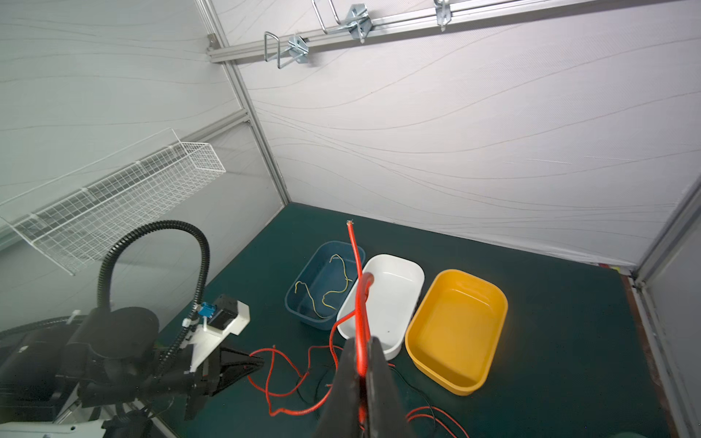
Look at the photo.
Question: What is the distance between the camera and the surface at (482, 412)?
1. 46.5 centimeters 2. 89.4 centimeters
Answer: 1

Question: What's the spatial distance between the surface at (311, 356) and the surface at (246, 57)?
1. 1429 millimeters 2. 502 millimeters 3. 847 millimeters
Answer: 3

